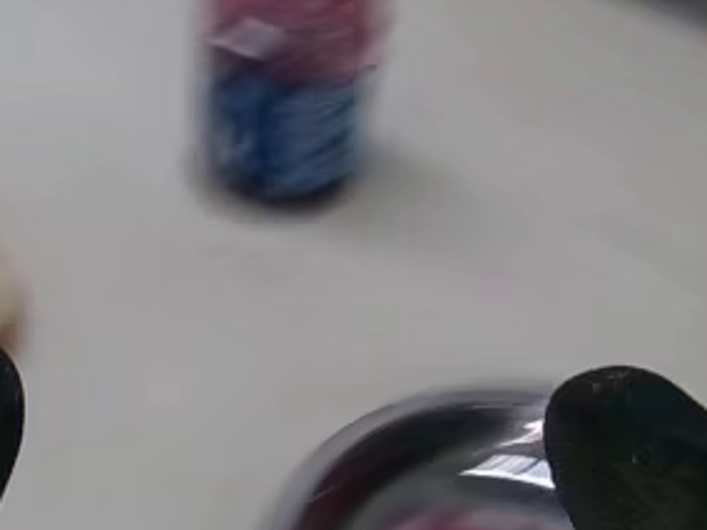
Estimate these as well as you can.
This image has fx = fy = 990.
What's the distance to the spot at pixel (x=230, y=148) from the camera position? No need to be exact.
That's 13 in.
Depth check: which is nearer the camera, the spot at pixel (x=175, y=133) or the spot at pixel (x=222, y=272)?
The spot at pixel (x=222, y=272), by the look of it.
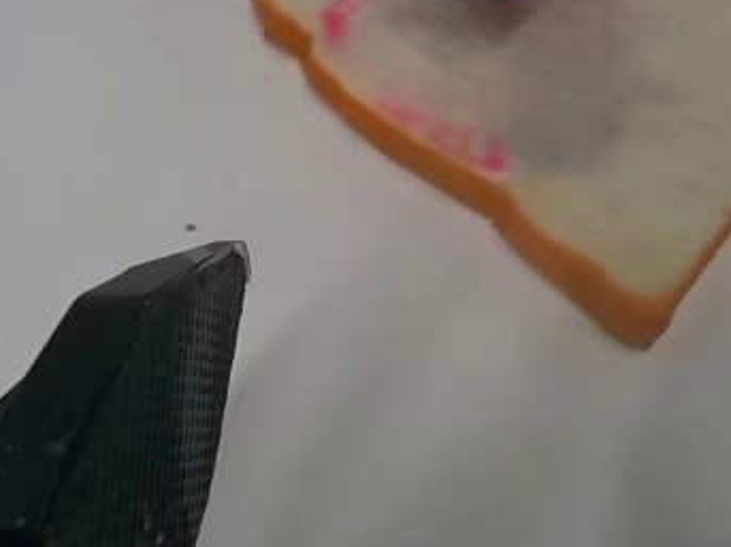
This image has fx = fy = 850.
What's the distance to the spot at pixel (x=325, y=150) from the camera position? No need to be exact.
That's 7 in.
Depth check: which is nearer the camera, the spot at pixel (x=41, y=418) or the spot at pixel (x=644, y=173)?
The spot at pixel (x=41, y=418), by the look of it.
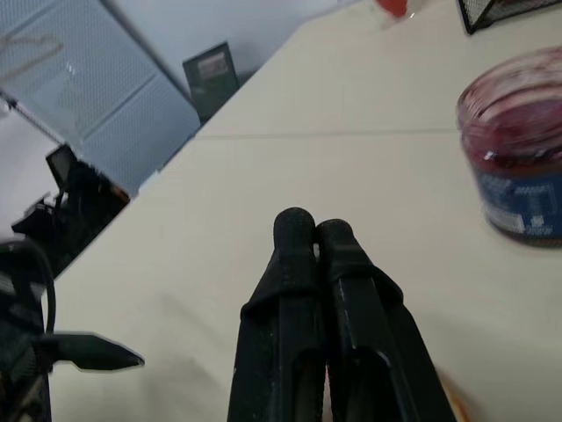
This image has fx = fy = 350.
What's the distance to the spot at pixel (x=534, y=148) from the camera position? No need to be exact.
That's 5 in.
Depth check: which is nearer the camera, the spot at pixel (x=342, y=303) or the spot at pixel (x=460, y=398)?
The spot at pixel (x=342, y=303), by the look of it.
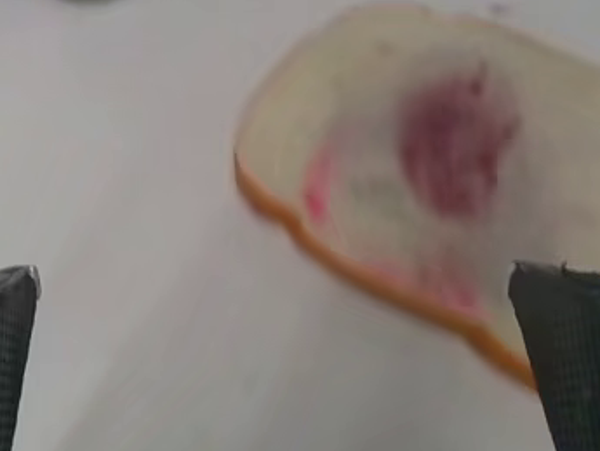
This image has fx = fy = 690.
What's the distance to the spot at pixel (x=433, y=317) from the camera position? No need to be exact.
That's 8 in.
